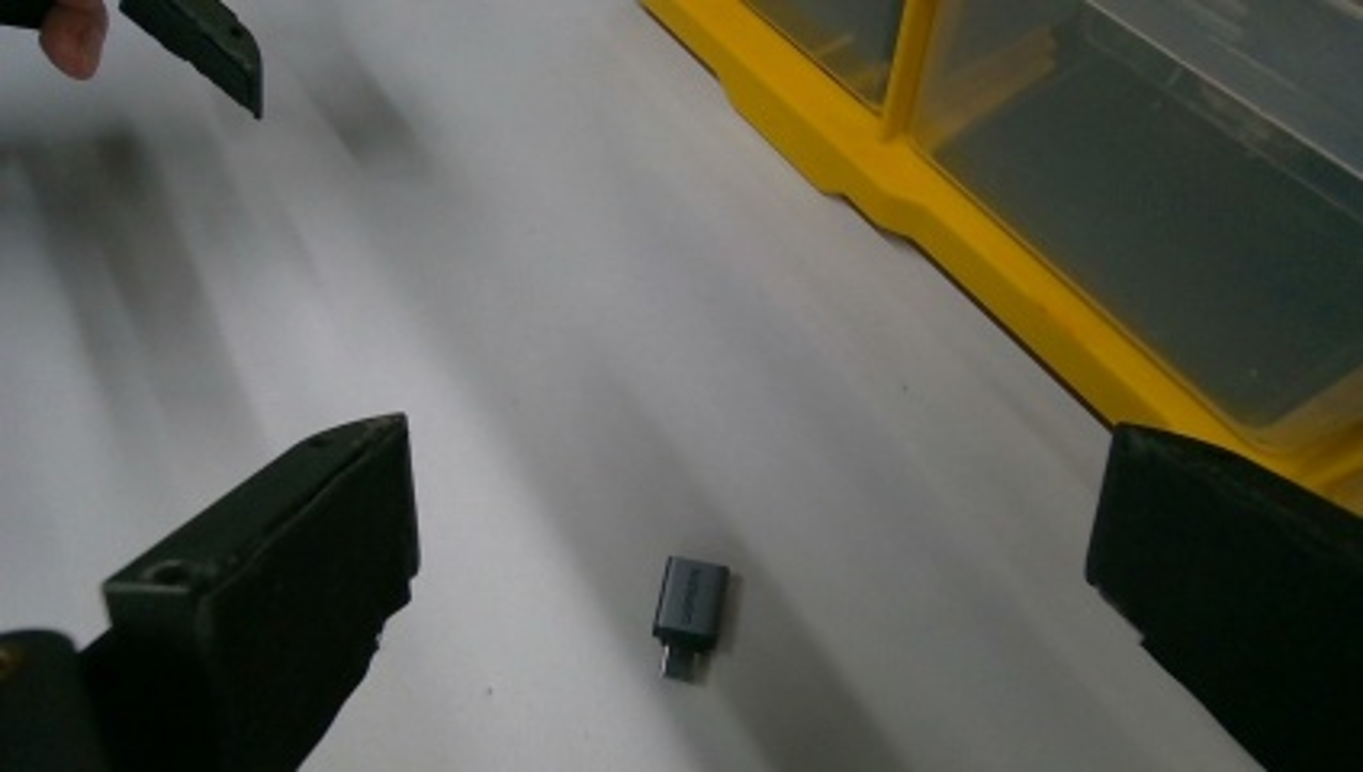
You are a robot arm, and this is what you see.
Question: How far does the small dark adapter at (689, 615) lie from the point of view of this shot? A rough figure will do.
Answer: 16 cm

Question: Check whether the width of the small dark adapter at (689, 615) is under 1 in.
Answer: yes

